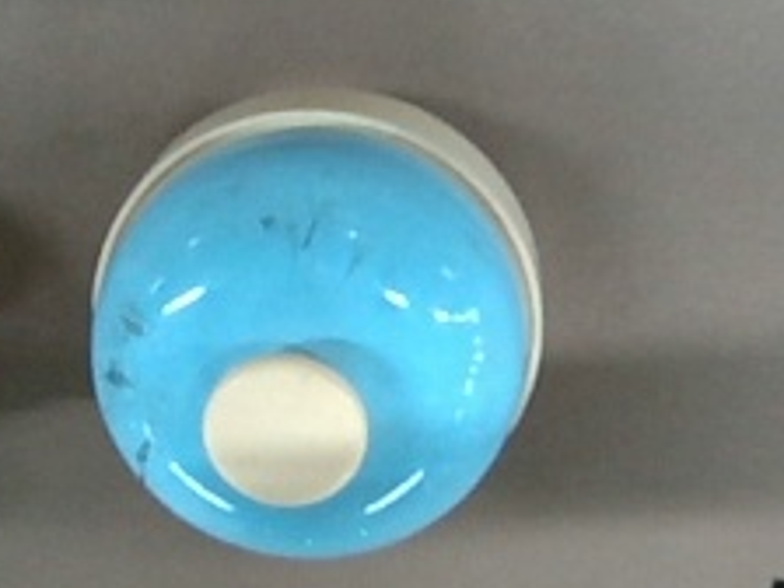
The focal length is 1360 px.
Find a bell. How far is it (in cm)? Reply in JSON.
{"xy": [320, 365], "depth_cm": 16.7}
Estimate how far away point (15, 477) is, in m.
0.214
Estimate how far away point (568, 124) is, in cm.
19.8
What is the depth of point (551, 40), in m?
0.195
